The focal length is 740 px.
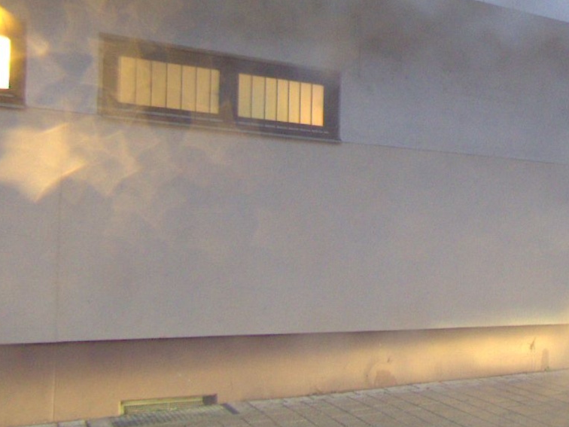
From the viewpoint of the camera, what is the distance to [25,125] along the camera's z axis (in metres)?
6.70

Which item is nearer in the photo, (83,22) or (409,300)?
(83,22)

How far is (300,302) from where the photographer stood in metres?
7.35

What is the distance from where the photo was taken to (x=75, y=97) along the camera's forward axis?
6842 millimetres

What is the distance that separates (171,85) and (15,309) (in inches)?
88.4

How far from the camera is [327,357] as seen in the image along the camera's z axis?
7.42 meters

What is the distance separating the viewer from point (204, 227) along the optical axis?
23.3ft

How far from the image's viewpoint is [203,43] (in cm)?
721

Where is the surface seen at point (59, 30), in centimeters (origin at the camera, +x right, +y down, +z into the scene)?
(-179, -145, 681)

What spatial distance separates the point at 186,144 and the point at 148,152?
33 centimetres

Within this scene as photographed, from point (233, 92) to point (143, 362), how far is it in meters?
2.49

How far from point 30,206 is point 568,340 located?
585 centimetres

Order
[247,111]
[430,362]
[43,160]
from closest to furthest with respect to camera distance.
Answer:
1. [43,160]
2. [247,111]
3. [430,362]

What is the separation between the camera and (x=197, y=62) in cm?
726

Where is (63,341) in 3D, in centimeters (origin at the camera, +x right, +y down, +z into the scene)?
(-177, 103, 673)

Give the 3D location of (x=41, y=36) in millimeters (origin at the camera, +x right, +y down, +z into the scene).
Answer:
(-1918, -1393, 6807)

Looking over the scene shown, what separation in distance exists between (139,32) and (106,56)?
35 cm

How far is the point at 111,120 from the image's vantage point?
6.90 metres

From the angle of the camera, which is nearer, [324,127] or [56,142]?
[56,142]

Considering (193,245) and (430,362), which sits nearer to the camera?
(193,245)

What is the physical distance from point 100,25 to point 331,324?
10.8 feet

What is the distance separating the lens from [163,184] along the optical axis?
7006mm

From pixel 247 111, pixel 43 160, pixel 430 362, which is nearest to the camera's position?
pixel 43 160
